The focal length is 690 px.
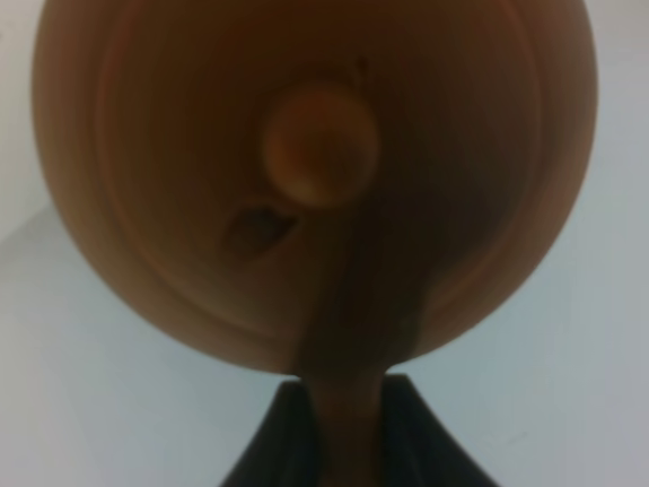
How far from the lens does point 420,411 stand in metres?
0.106

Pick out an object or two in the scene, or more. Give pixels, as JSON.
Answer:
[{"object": "teapot", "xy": [317, 153]}]

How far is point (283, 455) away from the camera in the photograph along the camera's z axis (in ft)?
0.298

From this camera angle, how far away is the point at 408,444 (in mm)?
94

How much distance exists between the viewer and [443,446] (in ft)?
0.311

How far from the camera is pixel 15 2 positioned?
0.858 ft

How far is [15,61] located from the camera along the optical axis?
0.279 metres

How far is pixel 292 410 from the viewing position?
0.341ft

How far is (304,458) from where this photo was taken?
0.092 metres
